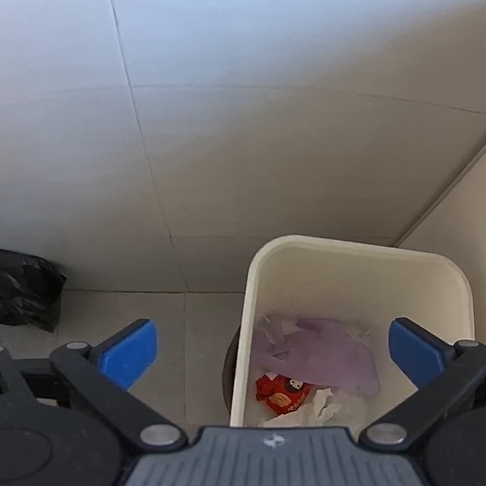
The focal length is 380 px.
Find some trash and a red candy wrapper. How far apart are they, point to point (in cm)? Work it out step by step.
Trash: at (305, 350), depth ≈ 49.3 cm
Red candy wrapper: at (282, 394), depth ≈ 47.3 cm
Gap across the image ≈ 6.4 cm
Depth gap = 49.3 - 47.3 = 2.0 cm
Straight-line distance = √(gap across the image² + depth gap²) = √(6.4² + 2.0²) = 6.7 cm
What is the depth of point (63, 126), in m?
0.311
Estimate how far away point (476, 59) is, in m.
0.258
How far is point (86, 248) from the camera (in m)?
0.563
